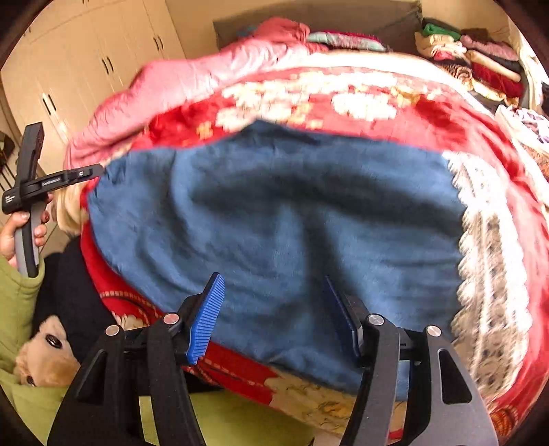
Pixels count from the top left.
Prompt: depth from camera for pixel (x=341, y=313)
In mm, please. Return JSON.
Response: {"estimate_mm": 81}

Prompt: What's the camera's distance to pixel (x=343, y=368) (mm)? Return JSON.
Response: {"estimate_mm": 97}

Prompt: Distance from pixel (x=423, y=188) to pixel (x=265, y=51) (mm)? Return JSON.
Response: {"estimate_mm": 1006}

Prompt: Check whether the distance from the camera to pixel (x=127, y=117) exceeds 200 mm. Return JSON.
Response: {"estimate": true}

Prompt: When you look at this picture and think about how far things are from the camera, which would you say is nearer, pixel (x=129, y=310) or pixel (x=428, y=192)? Return JSON.
Response: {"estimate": "pixel (x=428, y=192)"}

